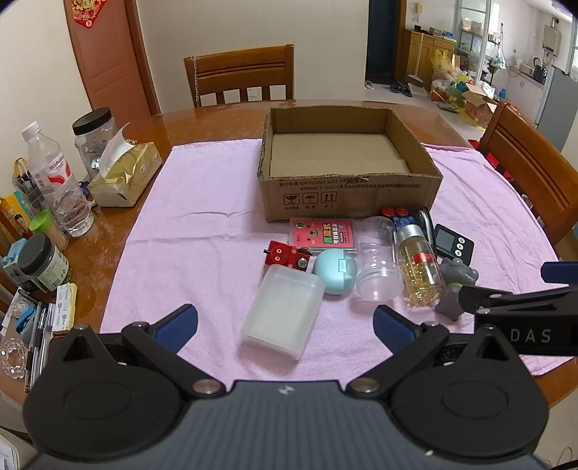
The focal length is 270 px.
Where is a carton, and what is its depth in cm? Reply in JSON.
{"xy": [328, 160], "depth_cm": 44.7}
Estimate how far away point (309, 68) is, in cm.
182.0
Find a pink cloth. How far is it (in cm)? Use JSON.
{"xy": [197, 240], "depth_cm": 36.3}
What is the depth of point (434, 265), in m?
0.28
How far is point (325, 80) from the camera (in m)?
1.91
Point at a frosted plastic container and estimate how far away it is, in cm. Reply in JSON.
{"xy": [280, 320], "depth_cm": 24.9}
